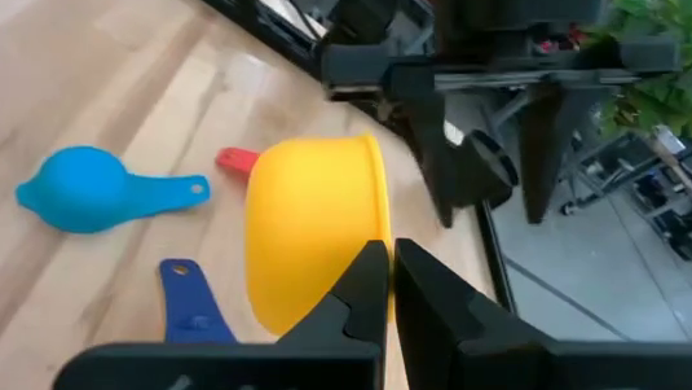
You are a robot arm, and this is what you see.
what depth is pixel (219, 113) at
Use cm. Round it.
47cm.
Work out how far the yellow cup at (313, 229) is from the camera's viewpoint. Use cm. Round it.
Close to 11cm.
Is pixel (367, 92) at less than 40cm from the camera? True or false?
true
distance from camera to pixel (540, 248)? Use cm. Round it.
Roughly 301cm from the viewpoint.
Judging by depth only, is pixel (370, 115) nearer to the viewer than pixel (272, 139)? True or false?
false
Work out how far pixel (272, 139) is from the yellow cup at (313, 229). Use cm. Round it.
Around 41cm.
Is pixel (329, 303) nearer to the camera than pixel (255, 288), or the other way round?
It looks like pixel (329, 303) is nearer.
